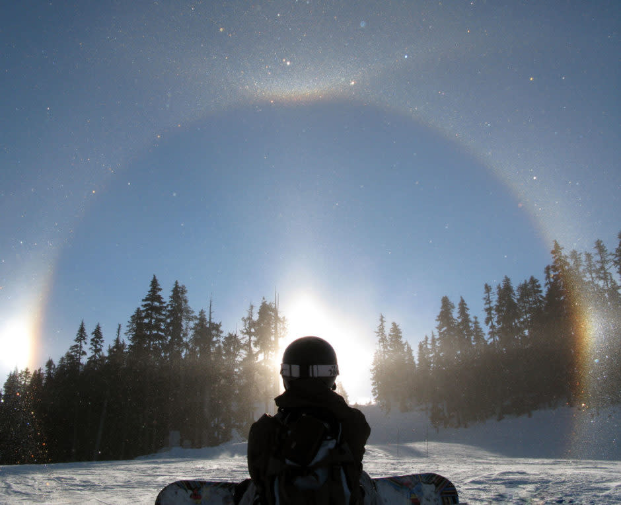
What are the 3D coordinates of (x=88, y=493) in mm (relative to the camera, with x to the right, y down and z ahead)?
(-5735, 6231, 9539)

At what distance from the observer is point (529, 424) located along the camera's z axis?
4084cm

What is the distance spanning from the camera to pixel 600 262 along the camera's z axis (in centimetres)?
5378

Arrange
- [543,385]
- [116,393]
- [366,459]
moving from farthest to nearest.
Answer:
[543,385], [116,393], [366,459]

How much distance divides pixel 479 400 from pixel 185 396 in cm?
3615

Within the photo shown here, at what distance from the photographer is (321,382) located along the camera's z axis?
2939 mm

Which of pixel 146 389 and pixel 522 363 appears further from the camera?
pixel 522 363

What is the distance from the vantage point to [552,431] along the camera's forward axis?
3725 cm

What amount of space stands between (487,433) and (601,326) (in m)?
17.2

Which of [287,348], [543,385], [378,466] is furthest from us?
[543,385]

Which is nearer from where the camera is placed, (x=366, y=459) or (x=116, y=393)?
(x=366, y=459)

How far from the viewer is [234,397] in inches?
1622

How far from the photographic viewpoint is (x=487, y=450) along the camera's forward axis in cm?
3244

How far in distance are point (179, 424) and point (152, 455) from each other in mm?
3834

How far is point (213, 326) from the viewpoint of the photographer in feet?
157

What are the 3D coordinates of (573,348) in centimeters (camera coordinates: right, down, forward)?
(2814, 1020, 3941)

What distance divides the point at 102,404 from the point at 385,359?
47543 mm

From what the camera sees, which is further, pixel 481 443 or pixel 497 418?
pixel 497 418

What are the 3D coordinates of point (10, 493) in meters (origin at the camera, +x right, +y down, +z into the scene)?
(-7.70, 6.18, 9.45)

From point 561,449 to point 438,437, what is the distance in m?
15.5

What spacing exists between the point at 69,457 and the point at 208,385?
15.5 m

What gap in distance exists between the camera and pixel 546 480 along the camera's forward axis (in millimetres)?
9070

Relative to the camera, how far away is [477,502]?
24.9 feet
